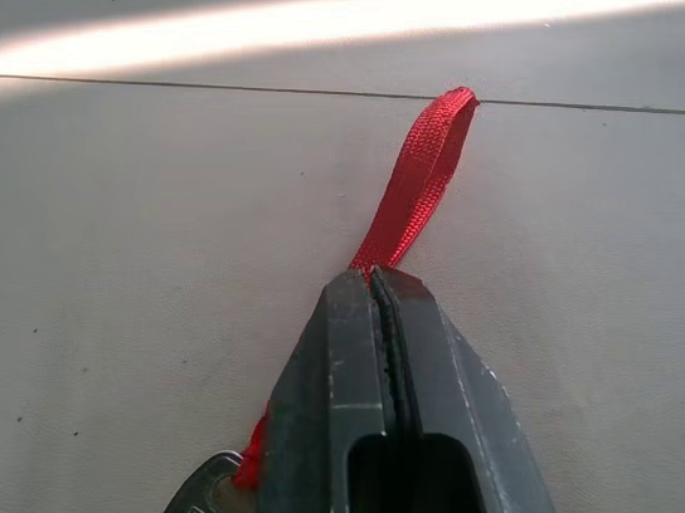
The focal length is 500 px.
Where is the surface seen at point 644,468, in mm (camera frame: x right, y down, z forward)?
(59, 42, 98)

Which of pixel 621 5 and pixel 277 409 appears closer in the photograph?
pixel 277 409

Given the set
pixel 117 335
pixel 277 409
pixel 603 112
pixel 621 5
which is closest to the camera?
pixel 277 409

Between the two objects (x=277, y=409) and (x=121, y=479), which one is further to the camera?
(x=121, y=479)

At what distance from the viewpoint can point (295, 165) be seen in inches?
5.65

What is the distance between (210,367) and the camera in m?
0.107

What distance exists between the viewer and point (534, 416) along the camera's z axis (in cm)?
10.3

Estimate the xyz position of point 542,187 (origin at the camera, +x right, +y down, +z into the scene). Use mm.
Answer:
(55, -19, 139)

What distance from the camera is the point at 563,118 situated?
157 millimetres

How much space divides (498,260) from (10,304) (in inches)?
4.69

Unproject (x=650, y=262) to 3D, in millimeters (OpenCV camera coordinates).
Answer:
(77, 1, 127)

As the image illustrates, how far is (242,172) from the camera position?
0.142 m

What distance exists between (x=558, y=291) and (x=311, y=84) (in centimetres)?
10.1

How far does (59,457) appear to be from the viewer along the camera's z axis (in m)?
0.096

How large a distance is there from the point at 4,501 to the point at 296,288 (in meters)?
0.072

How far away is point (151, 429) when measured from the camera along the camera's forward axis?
0.323ft

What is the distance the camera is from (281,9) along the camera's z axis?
0.190 metres

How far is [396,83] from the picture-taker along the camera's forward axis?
0.167 meters

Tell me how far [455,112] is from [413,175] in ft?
0.074

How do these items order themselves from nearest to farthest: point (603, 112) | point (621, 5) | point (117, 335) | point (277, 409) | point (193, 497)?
point (277, 409) → point (193, 497) → point (117, 335) → point (603, 112) → point (621, 5)

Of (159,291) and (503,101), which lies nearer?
(159,291)

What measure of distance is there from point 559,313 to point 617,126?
0.248ft

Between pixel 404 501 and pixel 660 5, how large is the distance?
0.713 feet
